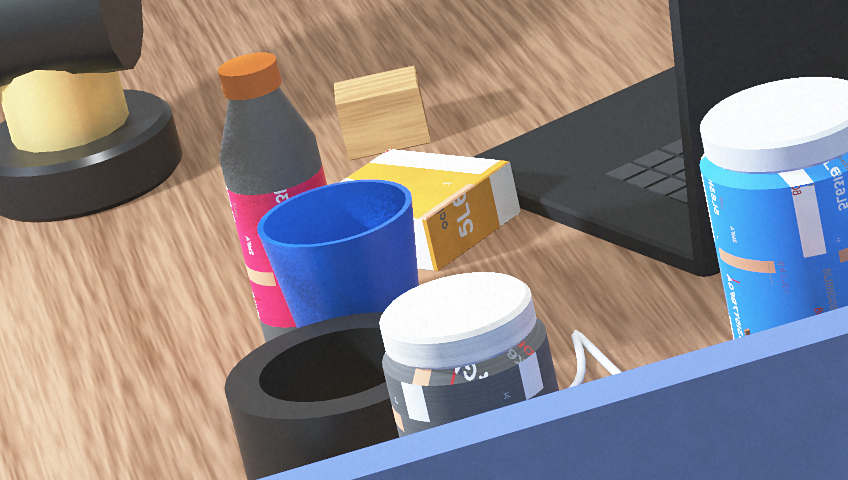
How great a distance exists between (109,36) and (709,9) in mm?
434

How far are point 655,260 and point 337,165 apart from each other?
0.280 metres

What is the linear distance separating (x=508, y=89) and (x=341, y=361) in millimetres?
419

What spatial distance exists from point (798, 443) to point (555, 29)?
1.027 meters

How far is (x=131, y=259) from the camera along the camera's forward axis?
201.0 centimetres

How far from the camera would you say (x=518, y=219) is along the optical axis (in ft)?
6.382

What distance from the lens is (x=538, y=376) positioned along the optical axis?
150.5 centimetres

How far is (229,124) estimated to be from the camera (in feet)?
5.948

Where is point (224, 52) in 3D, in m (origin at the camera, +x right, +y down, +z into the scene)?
(-0.127, -0.119, 2.296)

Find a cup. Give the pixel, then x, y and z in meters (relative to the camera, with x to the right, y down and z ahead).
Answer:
[342, 248], at (-0.039, 0.004, 1.745)

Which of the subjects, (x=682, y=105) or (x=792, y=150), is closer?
(x=792, y=150)

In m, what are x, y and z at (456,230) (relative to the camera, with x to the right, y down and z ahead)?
(0.017, -0.005, 1.911)

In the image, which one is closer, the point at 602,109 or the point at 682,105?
the point at 682,105

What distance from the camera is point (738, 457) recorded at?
3.923ft

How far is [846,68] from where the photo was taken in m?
1.823

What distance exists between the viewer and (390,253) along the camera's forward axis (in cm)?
175.9

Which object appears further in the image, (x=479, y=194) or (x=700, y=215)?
(x=479, y=194)

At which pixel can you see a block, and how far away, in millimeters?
(381,112), 2067 millimeters

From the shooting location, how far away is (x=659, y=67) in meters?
2.109
